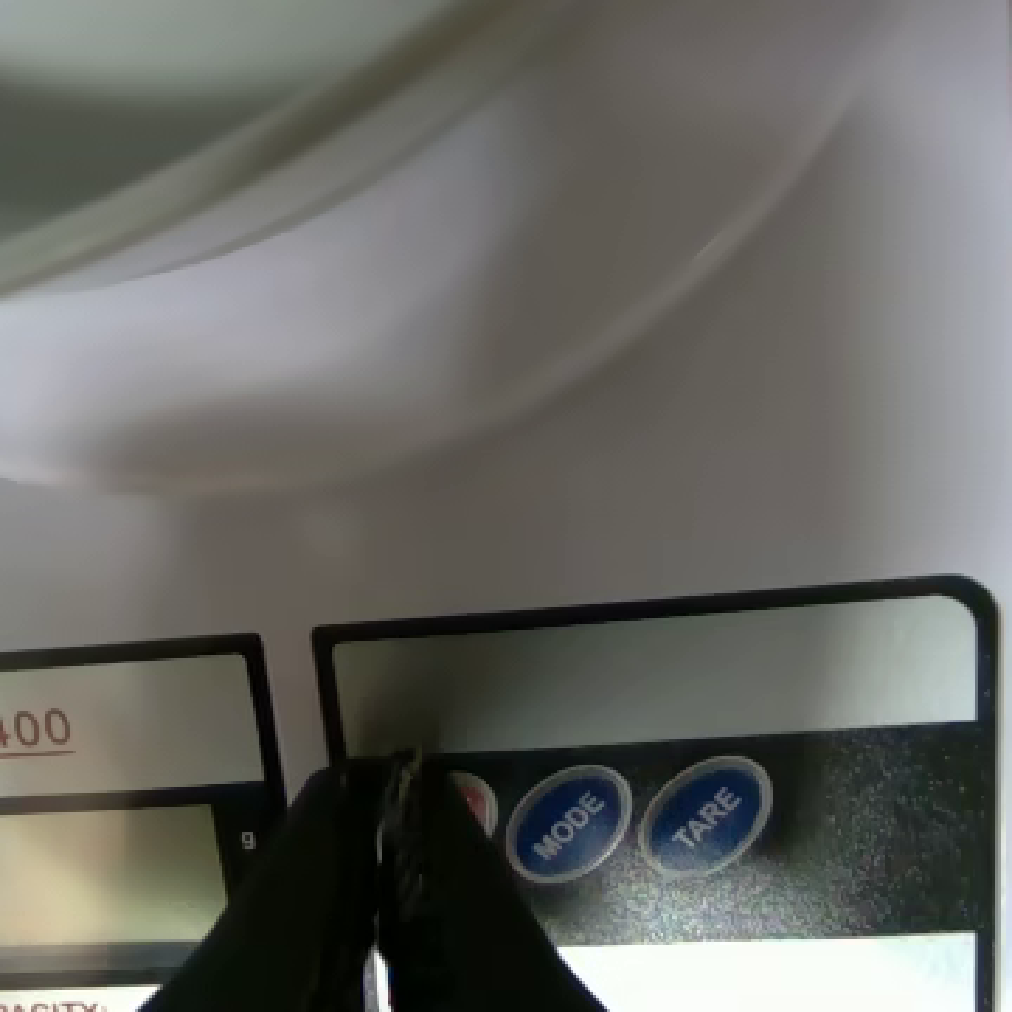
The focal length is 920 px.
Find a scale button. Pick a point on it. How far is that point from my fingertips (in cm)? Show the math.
Where the fingertips would meet: pixel (374, 830), depth ~ 9.5 cm
Scale button: pixel (566, 825), depth ~ 9.8 cm
Ahead = object depth - fingertip depth = 9.8 - 9.5 = 0.3 cm
Right of the fingertips ~ 2.1 cm
Down from the fingertips ~ 0.0 cm
Total distance = sqrt(ahead**2 + right**2 + down**2) = sqrt(0.3**2 + 2.1**2 + 0.0**2) = 2.1 cm
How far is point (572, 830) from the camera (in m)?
0.10
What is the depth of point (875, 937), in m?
0.10
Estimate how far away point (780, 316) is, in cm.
8.7
